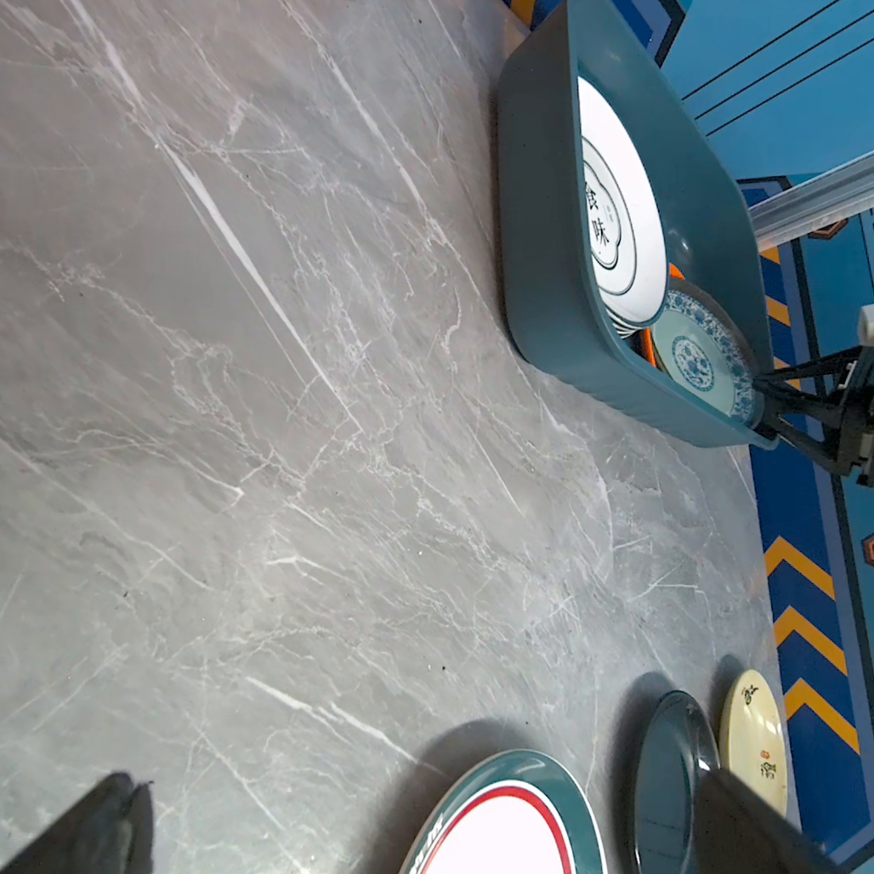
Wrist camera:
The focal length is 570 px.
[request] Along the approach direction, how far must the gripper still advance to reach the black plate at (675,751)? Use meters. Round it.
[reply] The black plate at (675,751): 0.23 m.
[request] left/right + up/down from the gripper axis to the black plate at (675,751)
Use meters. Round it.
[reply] It's 0.20 m right and 0.28 m down in the gripper's frame.
